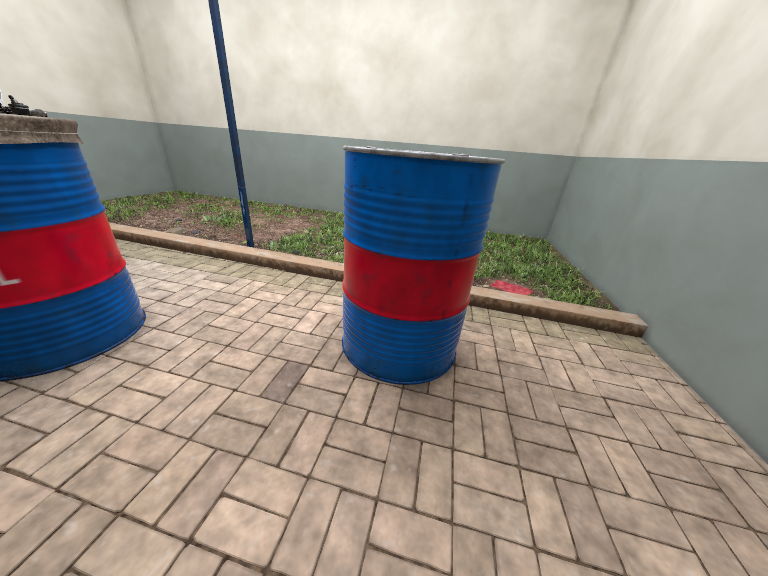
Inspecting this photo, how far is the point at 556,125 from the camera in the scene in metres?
2.864

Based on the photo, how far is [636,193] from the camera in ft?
6.191

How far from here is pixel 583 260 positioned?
7.942ft

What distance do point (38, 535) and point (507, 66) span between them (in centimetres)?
407.5

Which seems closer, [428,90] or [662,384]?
[662,384]

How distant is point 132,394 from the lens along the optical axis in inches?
40.15

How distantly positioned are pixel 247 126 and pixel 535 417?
4.370 metres

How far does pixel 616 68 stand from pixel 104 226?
3.891m

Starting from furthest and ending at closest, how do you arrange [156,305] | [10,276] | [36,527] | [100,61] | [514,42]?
[100,61] > [514,42] > [156,305] > [10,276] > [36,527]

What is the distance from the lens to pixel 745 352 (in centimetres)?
108.8

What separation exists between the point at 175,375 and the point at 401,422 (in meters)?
0.928

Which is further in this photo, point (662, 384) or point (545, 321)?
point (545, 321)

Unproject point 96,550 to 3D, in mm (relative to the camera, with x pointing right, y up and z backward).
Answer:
(-672, -613, -641)

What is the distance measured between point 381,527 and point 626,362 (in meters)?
1.447

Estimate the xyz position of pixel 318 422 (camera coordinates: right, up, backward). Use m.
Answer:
(-0.233, -0.479, -0.976)

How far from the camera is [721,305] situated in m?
1.208

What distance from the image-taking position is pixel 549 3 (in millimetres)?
2500

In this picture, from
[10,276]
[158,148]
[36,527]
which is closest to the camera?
[36,527]

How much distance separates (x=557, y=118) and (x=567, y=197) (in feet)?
2.652

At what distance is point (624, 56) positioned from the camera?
235.0 centimetres

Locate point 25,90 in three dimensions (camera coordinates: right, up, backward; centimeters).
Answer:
(-350.9, 193.3, -268.4)

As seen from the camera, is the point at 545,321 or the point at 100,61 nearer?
the point at 545,321

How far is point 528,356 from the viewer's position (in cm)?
138.9
